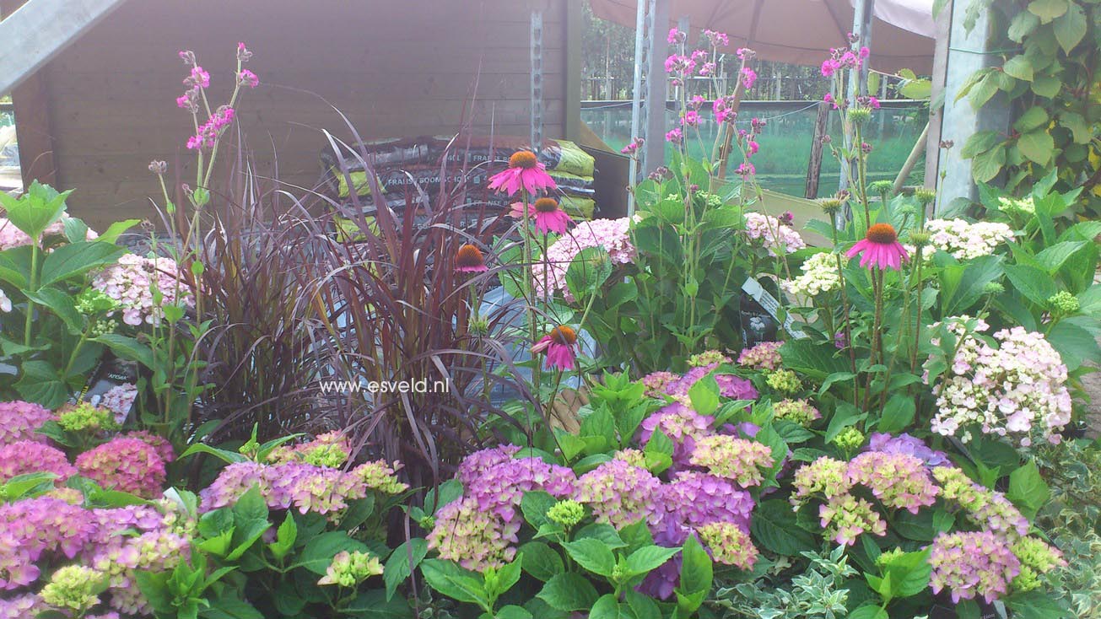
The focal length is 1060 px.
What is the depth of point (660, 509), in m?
1.403
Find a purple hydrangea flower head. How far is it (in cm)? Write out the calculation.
Location: (894, 479)
Edges: (850, 461), (936, 497)
Size in pixels = sqrt((936 - 850)^2 + (497 - 461)^2) = 93 px
Actual size: about 12.4 cm
Distance from the camera = focal length * actual size / size in pixels = 1060 * 12.4 / 93 = 141.3 cm
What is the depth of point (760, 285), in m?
2.020
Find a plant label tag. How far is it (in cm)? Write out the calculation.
Location: (772, 306)
Edges: (746, 279), (804, 338)
Size in pixels = sqrt((804 - 746)^2 + (338 - 279)^2) = 83 px
Actual size: about 15.5 cm
Distance from the camera = focal length * actual size / size in pixels = 1060 * 15.5 / 83 = 198.0 cm
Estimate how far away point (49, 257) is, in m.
1.641
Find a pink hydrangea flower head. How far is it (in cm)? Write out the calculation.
Location: (574, 245)
Edges: (533, 282), (634, 220)
Size in pixels = sqrt((634 - 533)^2 + (282 - 220)^2) = 119 px
Actual size: about 21.8 cm
Distance from the camera = focal length * actual size / size in pixels = 1060 * 21.8 / 119 = 194.2 cm
